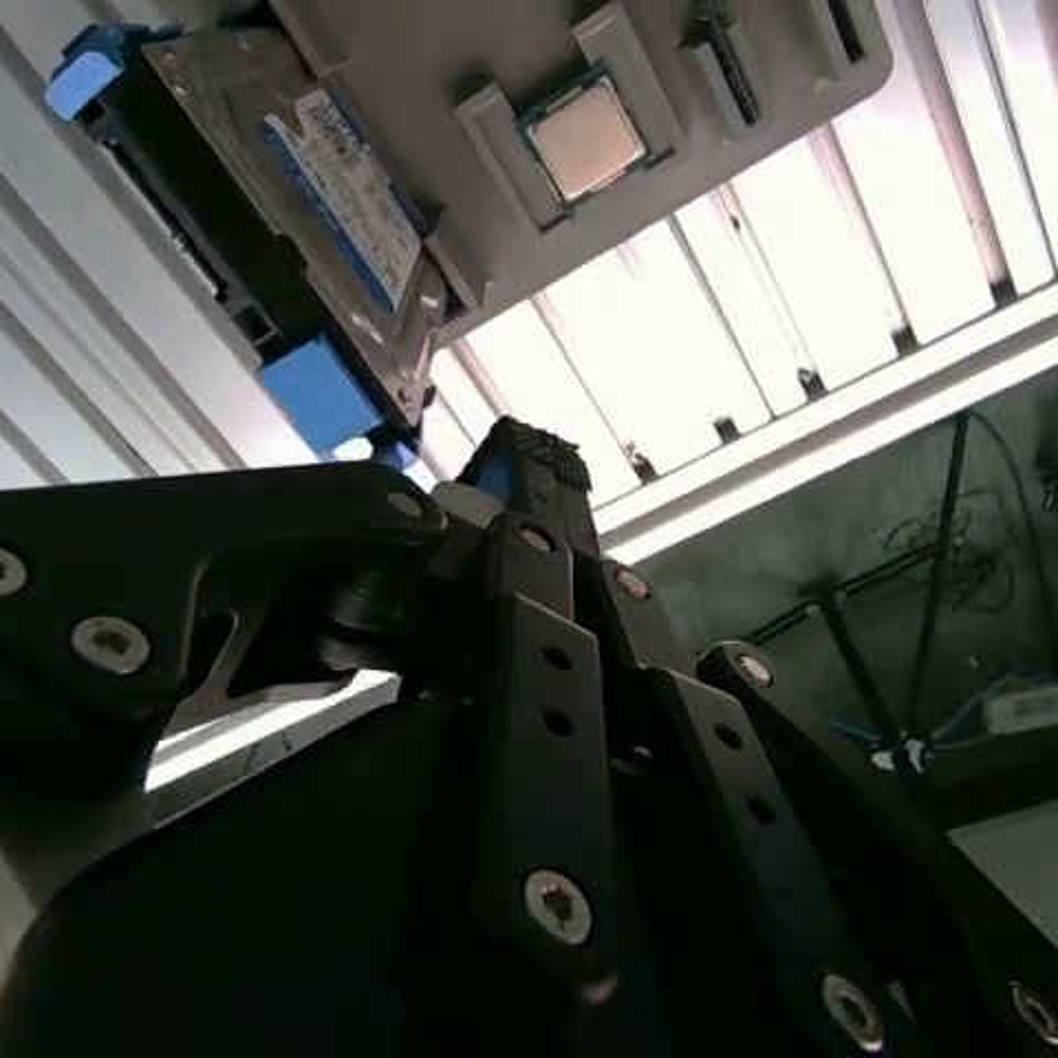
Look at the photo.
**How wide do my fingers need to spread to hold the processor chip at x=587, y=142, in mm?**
34 mm.

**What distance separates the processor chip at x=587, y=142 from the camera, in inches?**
12.1 in.

